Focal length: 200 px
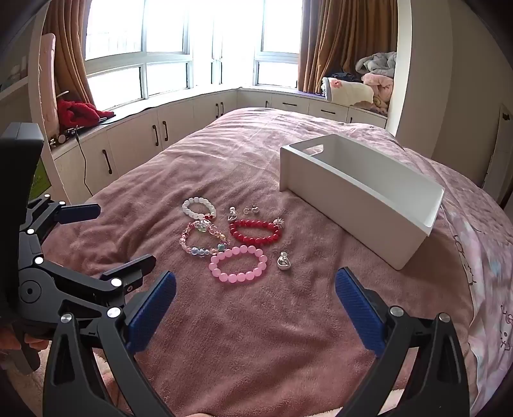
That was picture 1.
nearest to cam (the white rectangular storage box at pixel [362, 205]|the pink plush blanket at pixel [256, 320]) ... pink plush blanket
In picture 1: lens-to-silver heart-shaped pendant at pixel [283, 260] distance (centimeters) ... 27.2
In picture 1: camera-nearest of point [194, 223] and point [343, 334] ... point [343, 334]
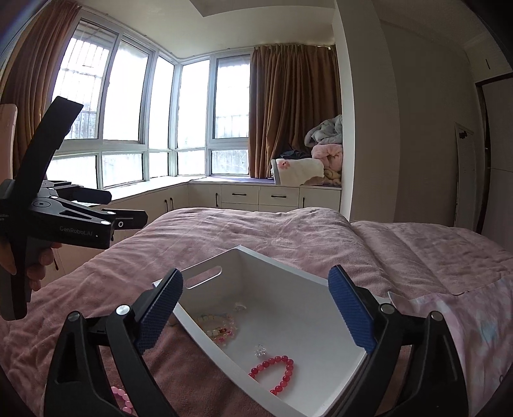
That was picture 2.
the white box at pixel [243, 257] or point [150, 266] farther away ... point [150, 266]
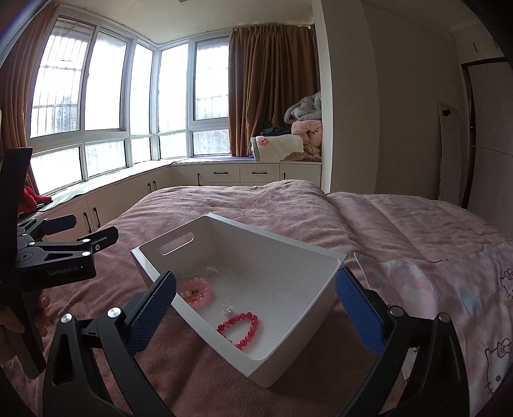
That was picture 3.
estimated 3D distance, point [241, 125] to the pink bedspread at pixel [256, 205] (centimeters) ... 165.1
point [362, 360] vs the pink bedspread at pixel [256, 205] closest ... point [362, 360]
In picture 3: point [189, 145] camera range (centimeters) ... 228.3
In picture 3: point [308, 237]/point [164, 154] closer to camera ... point [308, 237]
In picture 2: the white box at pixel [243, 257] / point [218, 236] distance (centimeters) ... 29.1
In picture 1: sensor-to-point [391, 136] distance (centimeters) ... 64.1
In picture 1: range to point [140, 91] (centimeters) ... 129.4
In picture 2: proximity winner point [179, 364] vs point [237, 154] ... point [179, 364]
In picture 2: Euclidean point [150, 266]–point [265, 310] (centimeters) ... 31.8
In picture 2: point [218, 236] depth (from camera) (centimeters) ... 63.6
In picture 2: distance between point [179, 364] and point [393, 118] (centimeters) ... 166.8
